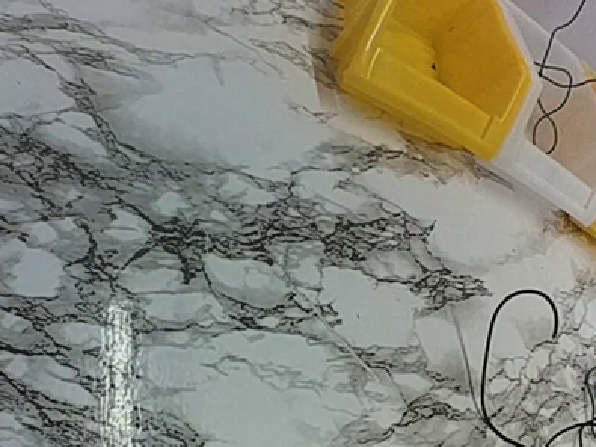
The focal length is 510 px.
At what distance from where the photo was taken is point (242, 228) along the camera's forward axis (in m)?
0.235

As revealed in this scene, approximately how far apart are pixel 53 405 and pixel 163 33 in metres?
0.216

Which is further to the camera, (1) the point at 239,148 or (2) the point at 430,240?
(2) the point at 430,240

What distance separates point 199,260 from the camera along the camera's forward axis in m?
0.216

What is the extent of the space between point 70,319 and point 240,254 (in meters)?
0.082

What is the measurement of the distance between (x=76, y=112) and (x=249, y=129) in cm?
9.2

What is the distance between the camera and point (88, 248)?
0.633 feet

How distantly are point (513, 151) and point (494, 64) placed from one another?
0.235ft

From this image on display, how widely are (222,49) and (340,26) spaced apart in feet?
0.413

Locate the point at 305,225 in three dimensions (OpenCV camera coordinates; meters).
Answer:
(0.004, 0.001, 0.255)

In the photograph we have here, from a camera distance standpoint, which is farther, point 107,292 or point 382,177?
point 382,177

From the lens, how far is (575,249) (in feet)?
1.296

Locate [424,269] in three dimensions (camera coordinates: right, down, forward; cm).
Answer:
(7.2, 2.5, 28.2)

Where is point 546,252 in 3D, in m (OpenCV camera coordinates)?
(0.194, 0.019, 0.365)

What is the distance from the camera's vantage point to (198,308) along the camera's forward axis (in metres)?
0.203

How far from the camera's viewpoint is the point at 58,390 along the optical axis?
0.159 metres

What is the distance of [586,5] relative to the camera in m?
0.518

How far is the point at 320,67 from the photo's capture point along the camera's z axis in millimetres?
336

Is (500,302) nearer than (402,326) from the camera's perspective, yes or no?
No

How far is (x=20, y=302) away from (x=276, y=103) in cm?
18.4

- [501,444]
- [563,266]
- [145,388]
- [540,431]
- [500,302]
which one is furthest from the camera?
[563,266]

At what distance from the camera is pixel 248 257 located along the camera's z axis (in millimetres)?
228

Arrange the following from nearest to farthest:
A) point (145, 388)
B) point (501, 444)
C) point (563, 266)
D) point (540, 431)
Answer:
point (145, 388), point (501, 444), point (540, 431), point (563, 266)
